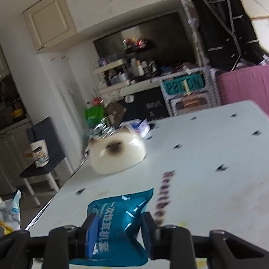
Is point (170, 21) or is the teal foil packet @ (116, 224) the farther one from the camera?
point (170, 21)
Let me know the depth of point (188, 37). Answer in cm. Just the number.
206.1
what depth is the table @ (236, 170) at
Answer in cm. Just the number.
46.9
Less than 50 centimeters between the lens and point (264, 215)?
Yes.
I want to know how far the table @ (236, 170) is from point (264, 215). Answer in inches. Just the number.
6.4
